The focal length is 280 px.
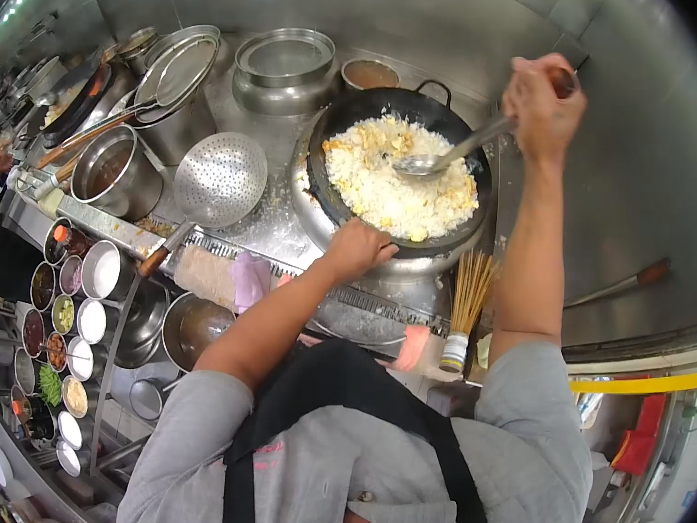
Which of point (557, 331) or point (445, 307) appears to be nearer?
point (557, 331)

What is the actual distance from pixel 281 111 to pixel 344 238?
0.574m

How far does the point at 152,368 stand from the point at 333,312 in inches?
39.11

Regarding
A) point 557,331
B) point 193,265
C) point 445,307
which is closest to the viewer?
point 557,331

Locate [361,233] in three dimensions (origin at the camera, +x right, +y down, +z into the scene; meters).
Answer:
(0.022, -0.046, 0.470)

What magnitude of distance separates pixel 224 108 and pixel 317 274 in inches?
28.47

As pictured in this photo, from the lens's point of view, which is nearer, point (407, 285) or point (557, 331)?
point (557, 331)

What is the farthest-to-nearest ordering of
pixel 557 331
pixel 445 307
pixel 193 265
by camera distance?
pixel 445 307 → pixel 193 265 → pixel 557 331

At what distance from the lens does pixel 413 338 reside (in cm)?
59.1

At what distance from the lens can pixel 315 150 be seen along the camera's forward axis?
592 mm

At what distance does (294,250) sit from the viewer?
682 mm

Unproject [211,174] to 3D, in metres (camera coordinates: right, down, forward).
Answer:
(-0.363, -0.236, 0.667)

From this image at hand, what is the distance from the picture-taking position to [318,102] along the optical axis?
0.807 metres

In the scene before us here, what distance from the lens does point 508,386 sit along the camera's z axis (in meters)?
0.234

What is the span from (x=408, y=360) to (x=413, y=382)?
0.827m

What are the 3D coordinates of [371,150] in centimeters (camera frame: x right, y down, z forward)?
(5.9, -27.4, 66.1)

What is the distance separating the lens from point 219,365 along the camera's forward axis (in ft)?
1.026

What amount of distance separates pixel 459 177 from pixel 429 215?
0.132 meters

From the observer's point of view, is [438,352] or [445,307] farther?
[445,307]

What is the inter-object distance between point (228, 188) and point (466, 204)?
59.7 cm

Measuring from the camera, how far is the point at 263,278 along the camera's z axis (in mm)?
569

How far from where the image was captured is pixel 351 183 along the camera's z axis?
0.617 meters

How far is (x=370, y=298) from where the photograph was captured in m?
0.677
